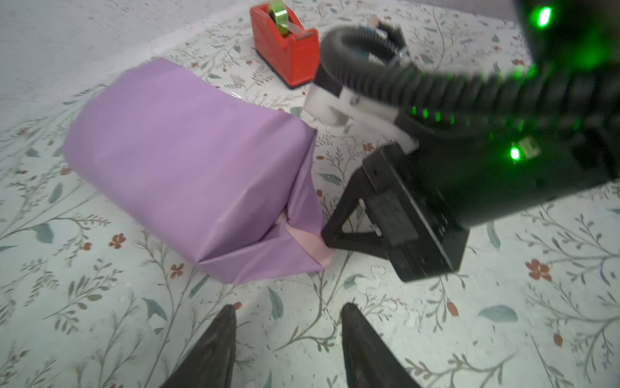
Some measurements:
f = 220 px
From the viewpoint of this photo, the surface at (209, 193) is 154 millimeters away.
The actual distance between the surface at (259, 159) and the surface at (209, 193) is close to 43 millimeters.
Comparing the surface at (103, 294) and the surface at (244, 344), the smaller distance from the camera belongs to the surface at (244, 344).
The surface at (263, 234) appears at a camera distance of 193 millimeters.
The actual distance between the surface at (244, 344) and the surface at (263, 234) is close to 82 millimeters.
